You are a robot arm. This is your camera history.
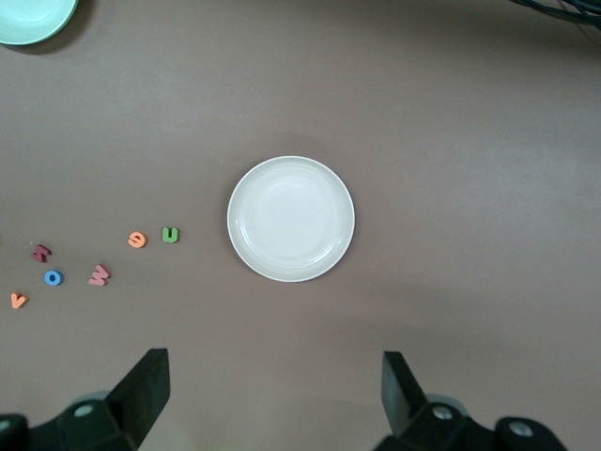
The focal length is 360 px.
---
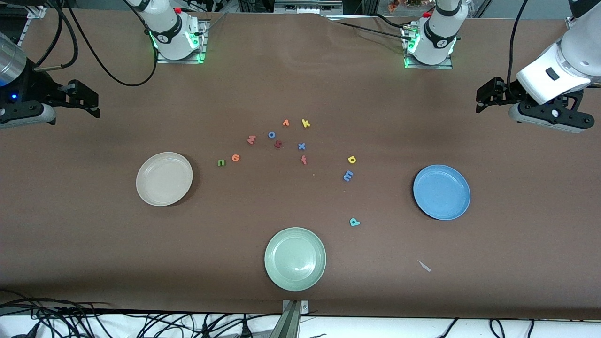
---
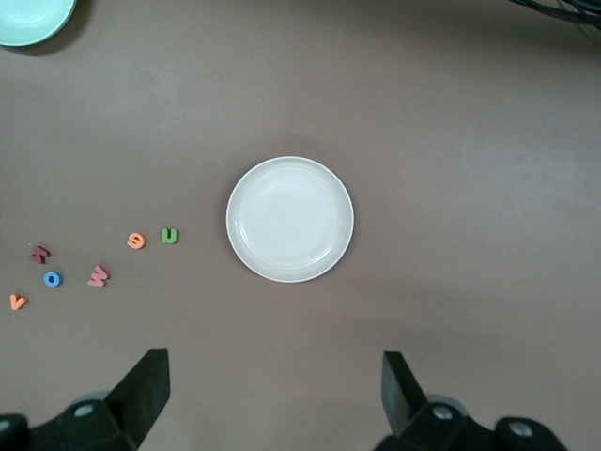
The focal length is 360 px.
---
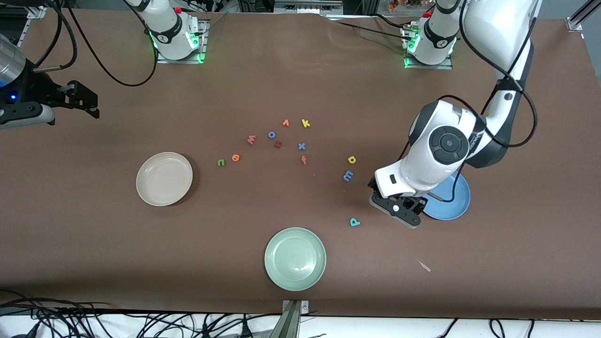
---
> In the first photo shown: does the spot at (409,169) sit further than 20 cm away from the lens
yes
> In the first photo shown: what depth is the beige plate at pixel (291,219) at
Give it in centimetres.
58.6 cm
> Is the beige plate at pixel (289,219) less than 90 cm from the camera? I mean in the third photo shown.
yes
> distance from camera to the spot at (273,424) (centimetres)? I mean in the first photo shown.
63.8 cm
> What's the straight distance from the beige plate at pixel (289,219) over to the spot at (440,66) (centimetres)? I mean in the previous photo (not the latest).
33.7 cm
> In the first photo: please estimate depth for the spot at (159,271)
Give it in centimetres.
60.1 cm
